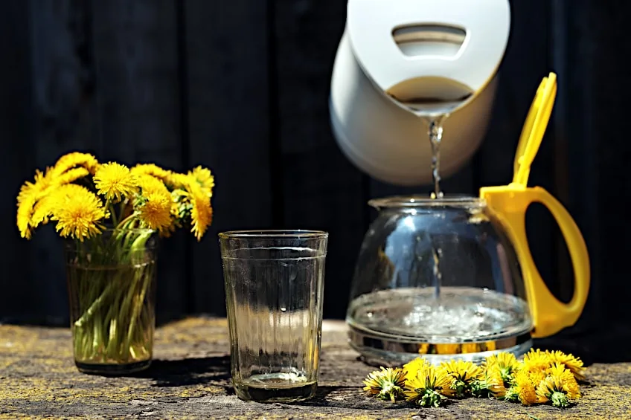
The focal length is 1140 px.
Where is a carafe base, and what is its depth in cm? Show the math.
Location: (430, 351)
Endpoints: (353, 348), (531, 346)
Size in the image = sqrt((531 - 353)**2 + (348 - 346)**2) = 178 px
Physical size ~ 12.7 cm
Distance = focal length * physical size / size in the image = 1140 * 12.7 / 178 = 81.3 cm
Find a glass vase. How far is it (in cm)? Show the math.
Location: (112, 300)
Endpoints: (111, 373), (114, 230)
Size in the image = sqrt((114 - 111)**2 + (373 - 230)**2) = 143 px
Physical size ~ 10.1 cm
Distance = focal length * physical size / size in the image = 1140 * 10.1 / 143 = 80.5 cm
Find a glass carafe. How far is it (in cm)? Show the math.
Location: (456, 279)
Endpoints: (351, 299), (585, 253)
Size in the image = sqrt((585 - 351)**2 + (299 - 253)**2) = 238 px
Physical size ~ 17.6 cm
Distance = focal length * physical size / size in the image = 1140 * 17.6 / 238 = 84.3 cm
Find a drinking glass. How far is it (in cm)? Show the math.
Location: (274, 311)
Endpoints: (274, 230), (275, 400)
Size in the image = sqrt((275 - 274)**2 + (400 - 230)**2) = 170 px
Physical size ~ 10.9 cm
Distance = focal length * physical size / size in the image = 1140 * 10.9 / 170 = 73.1 cm
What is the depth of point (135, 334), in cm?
80.6
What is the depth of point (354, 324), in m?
0.84
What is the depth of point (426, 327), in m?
0.81
